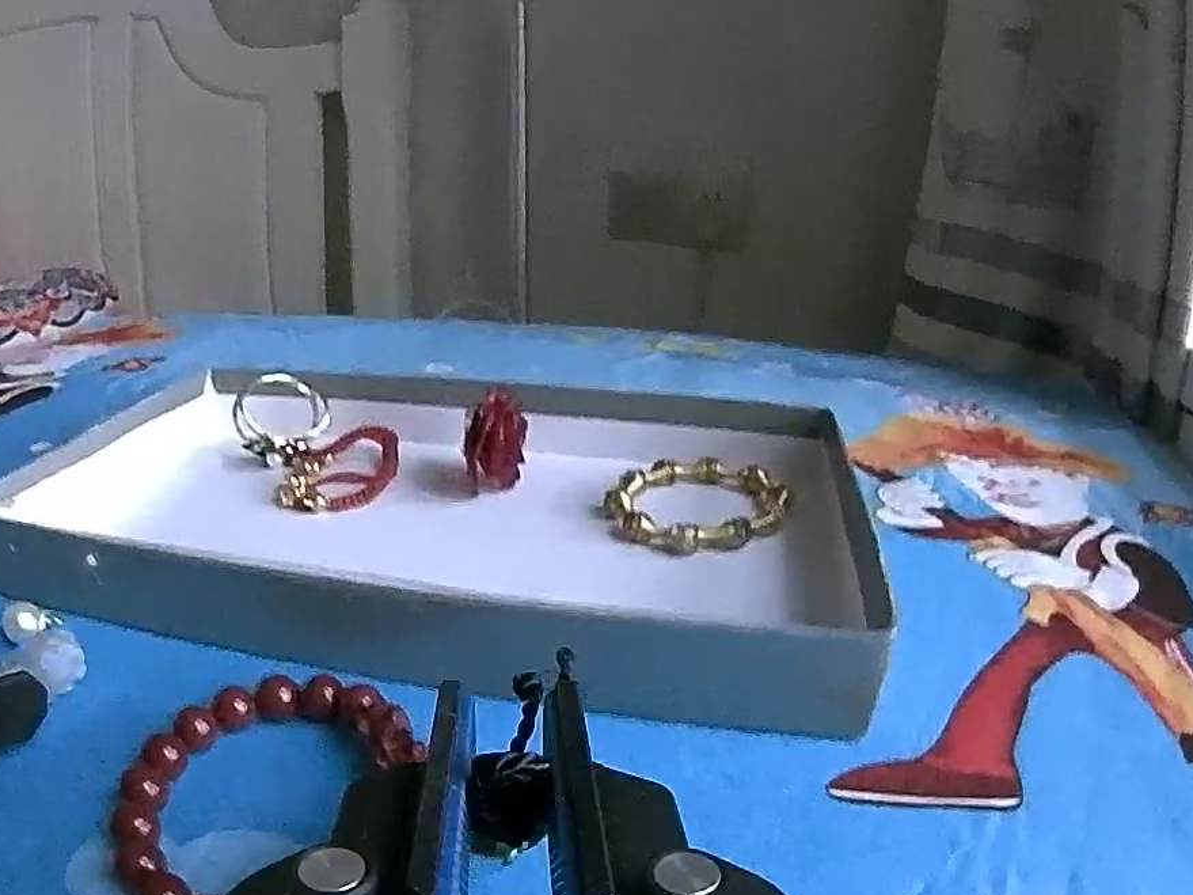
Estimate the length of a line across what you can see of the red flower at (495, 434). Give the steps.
Real size ≈ 3.9 cm
Endpoints: (490, 492), (499, 389)
Size in pixels = sqrt((499 - 490)^2 + (492 - 389)^2) = 103 px
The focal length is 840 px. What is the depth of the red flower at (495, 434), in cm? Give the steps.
Distance from the camera = focal length * real size / size in pixels = 840 * 3.9 / 103 = 31.8 cm
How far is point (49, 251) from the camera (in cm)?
120.0
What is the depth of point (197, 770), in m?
0.189
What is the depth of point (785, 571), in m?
0.268
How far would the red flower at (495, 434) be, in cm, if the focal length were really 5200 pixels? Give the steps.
Distance from the camera = focal length * real size / size in pixels = 5200 * 3.9 / 103 = 196.9 cm
